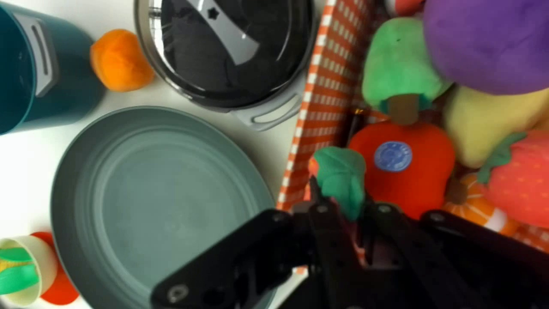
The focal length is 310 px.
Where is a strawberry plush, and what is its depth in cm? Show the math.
Position in the image: (513, 174)
Edge pixels: (513, 133), (513, 218)
Span in pixels = 218 - 133 = 85 px
Actual span: about 5.1 cm
Distance = focal length * actual span / span in pixels = 310 * 5.1 / 85 = 18.6 cm
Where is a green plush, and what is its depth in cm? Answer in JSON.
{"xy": [342, 165], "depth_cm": 15.1}
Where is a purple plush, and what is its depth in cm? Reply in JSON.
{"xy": [487, 34], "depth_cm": 14.2}
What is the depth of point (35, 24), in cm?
24.0
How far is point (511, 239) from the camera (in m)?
0.107
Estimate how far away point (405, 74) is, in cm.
18.7
